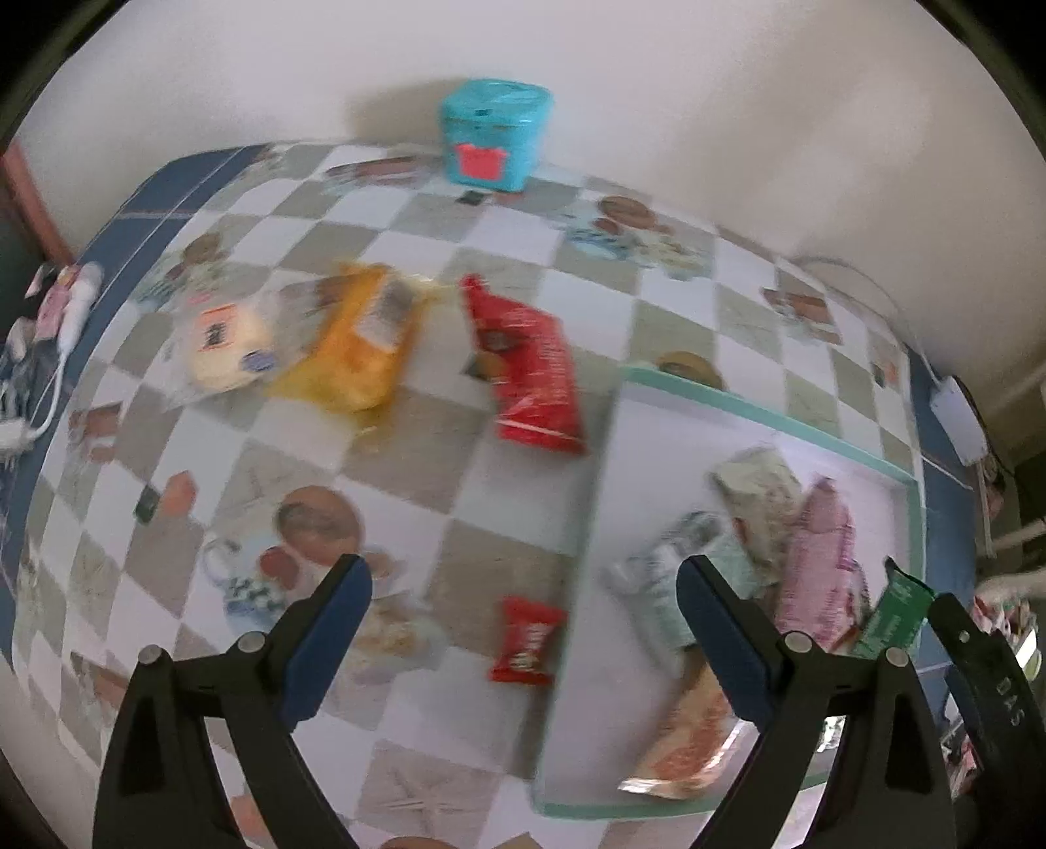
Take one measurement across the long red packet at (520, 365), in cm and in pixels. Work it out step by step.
Real size ≈ 4.6 cm
Endpoints: (483, 375), (570, 352)
Size in pixels = √((570 − 483)² + (375 − 352)²) = 90 px
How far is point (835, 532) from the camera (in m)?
0.144
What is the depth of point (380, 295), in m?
0.189
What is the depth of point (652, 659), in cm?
18.0
